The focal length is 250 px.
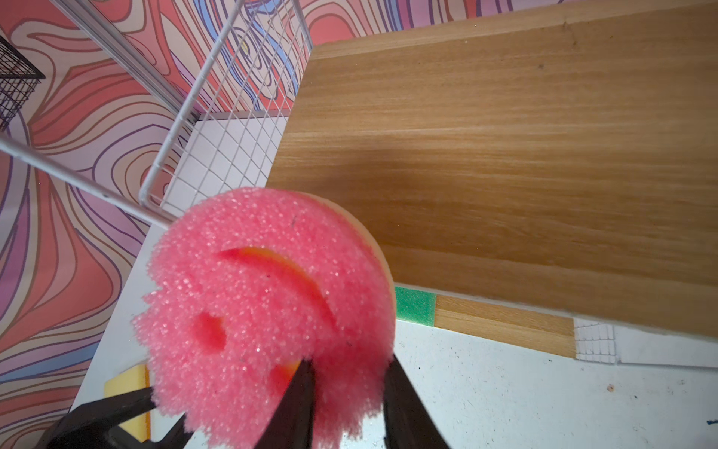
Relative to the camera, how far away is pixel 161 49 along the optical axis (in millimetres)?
531

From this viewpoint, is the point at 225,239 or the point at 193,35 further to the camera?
the point at 193,35

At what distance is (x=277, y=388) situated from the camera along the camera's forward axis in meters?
0.091

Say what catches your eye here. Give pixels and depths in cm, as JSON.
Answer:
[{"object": "pink smiley sponge", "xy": [253, 304], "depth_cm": 9.2}]

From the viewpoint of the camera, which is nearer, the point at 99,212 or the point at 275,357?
the point at 275,357

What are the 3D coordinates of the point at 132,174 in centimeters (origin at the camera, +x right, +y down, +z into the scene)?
(-48.8, -10.5, 57.3)

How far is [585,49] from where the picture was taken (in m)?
0.152

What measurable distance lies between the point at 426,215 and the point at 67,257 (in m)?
0.675

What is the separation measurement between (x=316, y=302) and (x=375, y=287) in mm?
21

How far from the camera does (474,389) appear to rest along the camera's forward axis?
1.009ft

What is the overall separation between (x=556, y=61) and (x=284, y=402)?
8.63 inches

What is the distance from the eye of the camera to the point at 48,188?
451 millimetres

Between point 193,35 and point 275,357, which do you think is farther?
point 193,35

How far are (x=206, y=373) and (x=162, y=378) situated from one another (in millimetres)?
22

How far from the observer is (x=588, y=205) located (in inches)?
4.75

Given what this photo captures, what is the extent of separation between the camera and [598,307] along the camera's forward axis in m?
0.106

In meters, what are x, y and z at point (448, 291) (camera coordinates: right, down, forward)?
(0.050, 0.031, 0.124)

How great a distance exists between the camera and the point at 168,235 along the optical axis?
99 mm
